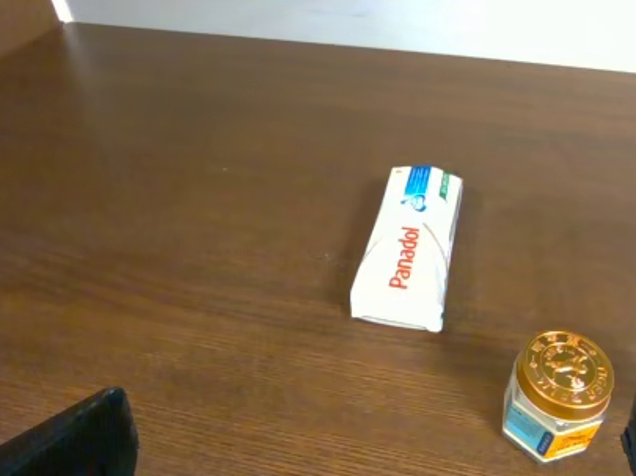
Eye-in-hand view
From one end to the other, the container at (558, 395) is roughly 6.0 centimeters.
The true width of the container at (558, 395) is 3.9 centimeters.
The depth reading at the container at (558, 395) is 20.6 centimeters.
